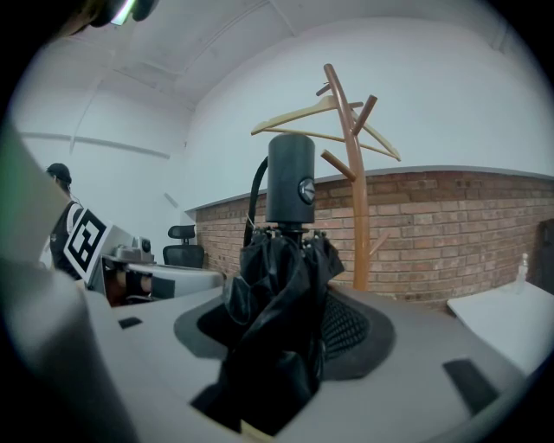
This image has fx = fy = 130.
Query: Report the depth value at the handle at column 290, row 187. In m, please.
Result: 0.09 metres
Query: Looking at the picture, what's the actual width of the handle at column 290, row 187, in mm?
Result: 36 millimetres
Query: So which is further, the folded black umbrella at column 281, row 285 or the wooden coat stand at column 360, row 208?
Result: the wooden coat stand
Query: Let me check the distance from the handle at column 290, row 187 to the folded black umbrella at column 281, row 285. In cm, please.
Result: 7 centimetres
